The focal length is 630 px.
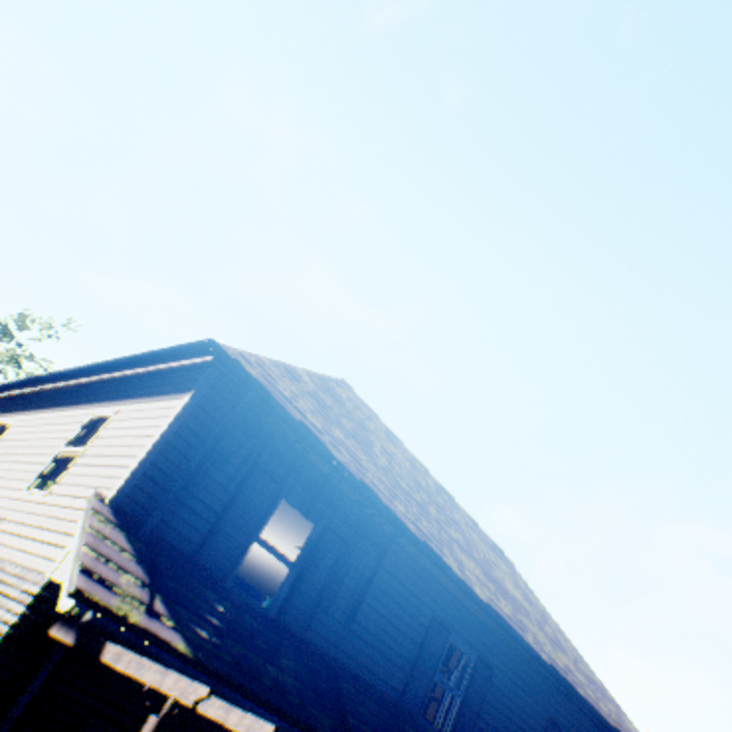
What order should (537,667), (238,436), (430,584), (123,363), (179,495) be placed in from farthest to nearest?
(537,667) → (430,584) → (123,363) → (238,436) → (179,495)

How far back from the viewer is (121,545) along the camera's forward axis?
805cm

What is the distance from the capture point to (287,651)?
9559 millimetres

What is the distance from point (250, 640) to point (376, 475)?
4183 mm

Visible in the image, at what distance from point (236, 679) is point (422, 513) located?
640cm

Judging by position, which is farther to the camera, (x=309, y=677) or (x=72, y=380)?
(x=72, y=380)

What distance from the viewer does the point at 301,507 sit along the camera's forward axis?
10.4 meters

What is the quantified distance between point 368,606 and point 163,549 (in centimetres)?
405

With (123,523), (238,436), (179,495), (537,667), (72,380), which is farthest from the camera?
(537,667)

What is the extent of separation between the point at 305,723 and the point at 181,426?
14.0 feet

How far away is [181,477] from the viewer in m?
8.99

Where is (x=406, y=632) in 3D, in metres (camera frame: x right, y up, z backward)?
(0.80, -4.85, -11.74)

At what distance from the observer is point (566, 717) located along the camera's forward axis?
1509 cm

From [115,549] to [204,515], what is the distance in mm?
1543

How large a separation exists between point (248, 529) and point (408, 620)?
13.1 ft

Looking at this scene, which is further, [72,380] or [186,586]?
[72,380]

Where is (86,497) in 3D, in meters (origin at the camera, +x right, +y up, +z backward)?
(-3.66, -1.75, -9.00)

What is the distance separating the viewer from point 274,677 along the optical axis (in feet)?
28.8

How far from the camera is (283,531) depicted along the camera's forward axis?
14.6 meters

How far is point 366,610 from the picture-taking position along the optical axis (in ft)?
36.6

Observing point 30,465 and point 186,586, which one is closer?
point 186,586

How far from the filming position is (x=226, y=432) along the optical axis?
962 cm

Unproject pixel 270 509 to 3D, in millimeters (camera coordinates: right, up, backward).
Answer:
(-1401, -2187, -9973)
